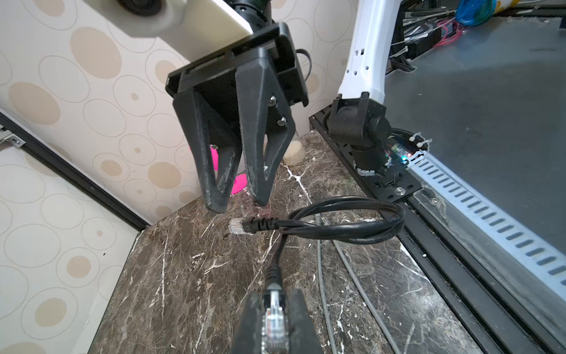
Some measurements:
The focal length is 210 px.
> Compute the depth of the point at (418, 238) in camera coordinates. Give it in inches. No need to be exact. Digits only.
13
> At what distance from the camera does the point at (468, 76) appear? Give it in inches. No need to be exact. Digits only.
19
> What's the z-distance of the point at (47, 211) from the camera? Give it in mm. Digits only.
548
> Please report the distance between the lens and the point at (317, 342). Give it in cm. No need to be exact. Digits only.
6
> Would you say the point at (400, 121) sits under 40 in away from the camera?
yes
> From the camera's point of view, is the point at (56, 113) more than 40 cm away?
yes
